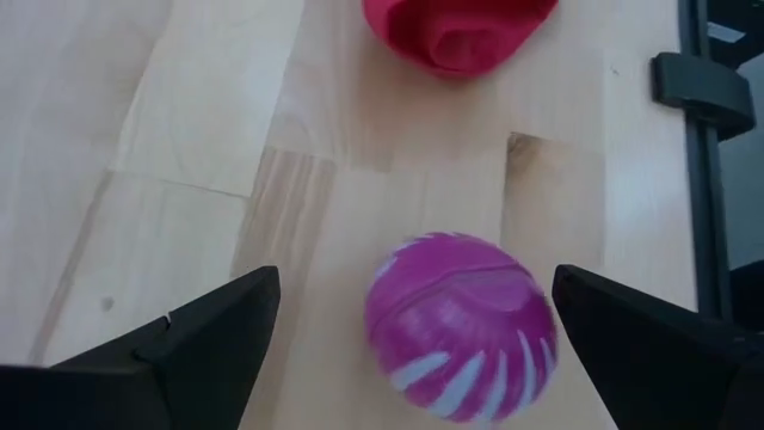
is the robot's hand on the left or right of the black frame rail at (x=706, y=142) in this shot? left
Where is the black frame rail at (x=706, y=142) relative to the red cloth at (x=460, y=29) in the image, left or right? right
Measured from the camera, is the red cloth at (x=460, y=29) farther or closer than the black frame rail at (x=706, y=142)? closer
